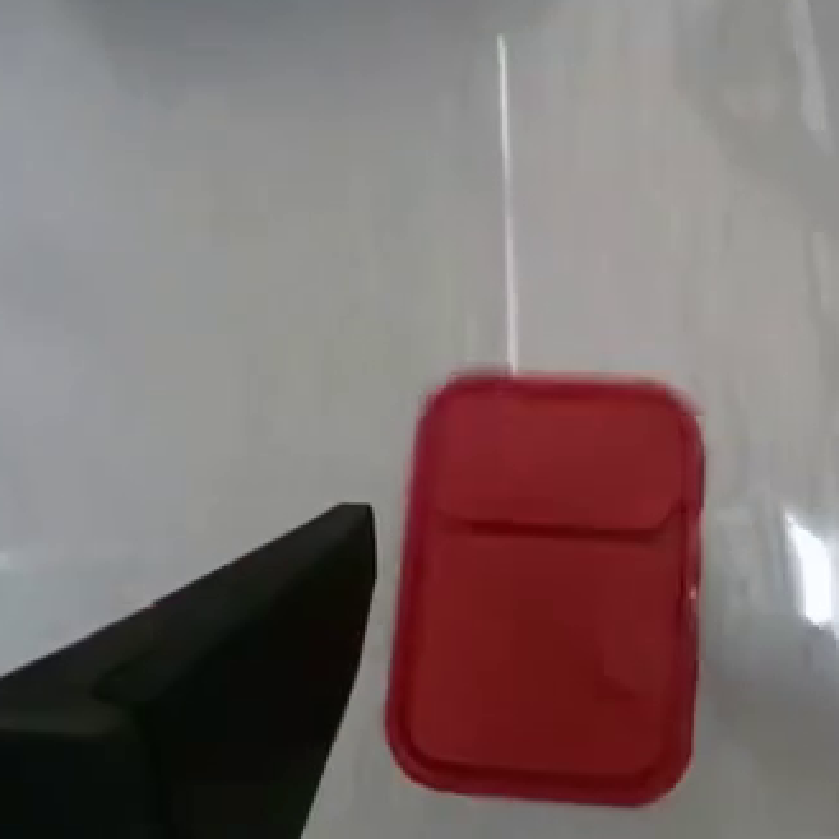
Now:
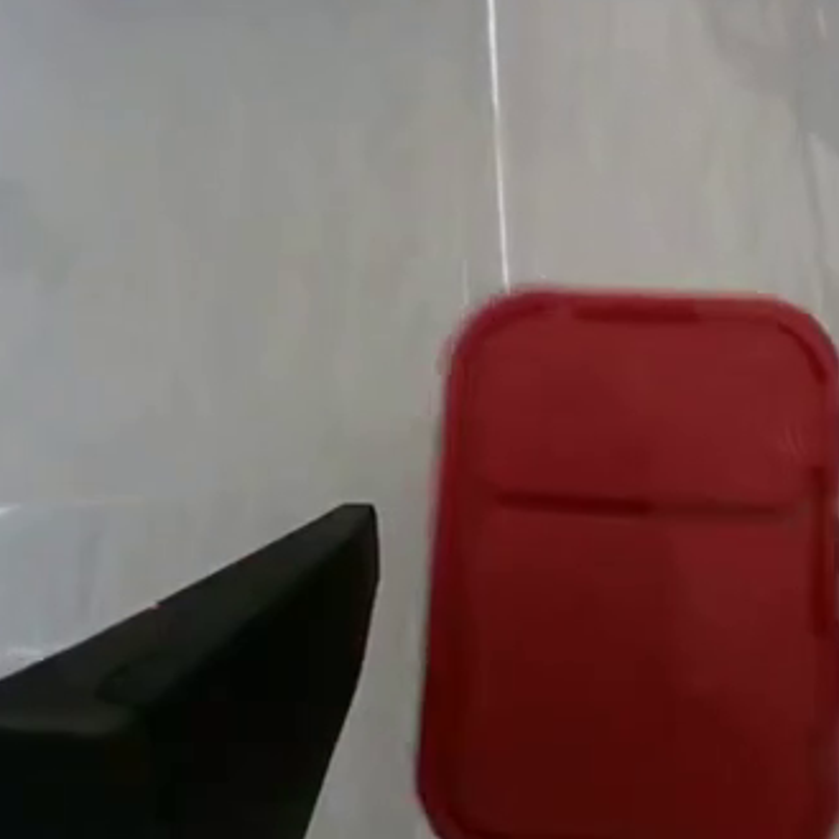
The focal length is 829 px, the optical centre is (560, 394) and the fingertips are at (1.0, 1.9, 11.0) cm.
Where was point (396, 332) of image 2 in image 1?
[386, 401]
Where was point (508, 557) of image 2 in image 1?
[457, 569]
